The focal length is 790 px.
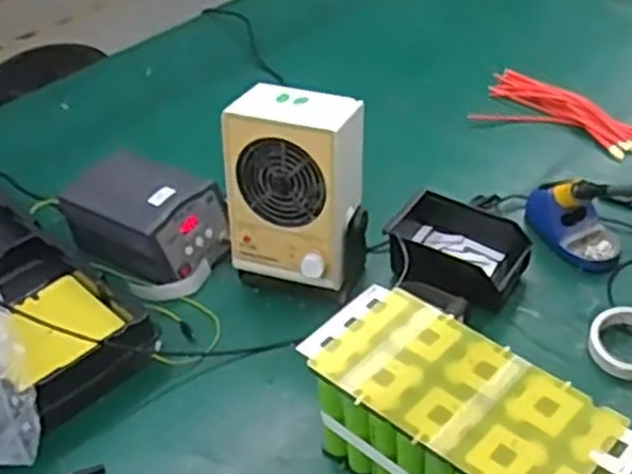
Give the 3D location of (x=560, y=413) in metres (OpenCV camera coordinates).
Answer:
(0.219, 0.159, 0.689)

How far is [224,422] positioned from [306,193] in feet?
0.907

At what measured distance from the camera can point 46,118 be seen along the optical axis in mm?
1351

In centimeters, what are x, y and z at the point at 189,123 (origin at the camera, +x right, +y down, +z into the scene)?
(-21.3, -19.2, 138.9)

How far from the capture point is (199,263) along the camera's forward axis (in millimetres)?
1055

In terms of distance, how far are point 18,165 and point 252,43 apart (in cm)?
48.5

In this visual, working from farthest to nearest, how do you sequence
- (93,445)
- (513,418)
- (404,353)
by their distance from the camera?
(93,445) → (404,353) → (513,418)

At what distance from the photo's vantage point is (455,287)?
96.4 centimetres

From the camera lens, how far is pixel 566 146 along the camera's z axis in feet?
4.117

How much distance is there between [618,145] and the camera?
1204 millimetres

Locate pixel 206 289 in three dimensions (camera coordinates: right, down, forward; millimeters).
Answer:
(-140, 69, 1039)

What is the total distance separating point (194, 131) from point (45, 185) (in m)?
0.269

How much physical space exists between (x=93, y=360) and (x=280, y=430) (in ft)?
0.727

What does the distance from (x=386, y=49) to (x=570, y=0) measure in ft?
1.298

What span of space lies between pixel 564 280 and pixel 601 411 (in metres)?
0.359

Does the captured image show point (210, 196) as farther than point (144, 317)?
Yes

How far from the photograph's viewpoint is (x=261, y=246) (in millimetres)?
978

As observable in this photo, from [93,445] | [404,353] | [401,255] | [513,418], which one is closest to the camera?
[513,418]

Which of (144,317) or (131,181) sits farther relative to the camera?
(131,181)

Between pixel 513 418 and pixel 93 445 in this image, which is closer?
pixel 513 418

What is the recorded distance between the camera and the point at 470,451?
0.668 metres

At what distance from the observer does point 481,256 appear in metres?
1.028

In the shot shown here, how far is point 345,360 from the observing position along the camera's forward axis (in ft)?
2.486
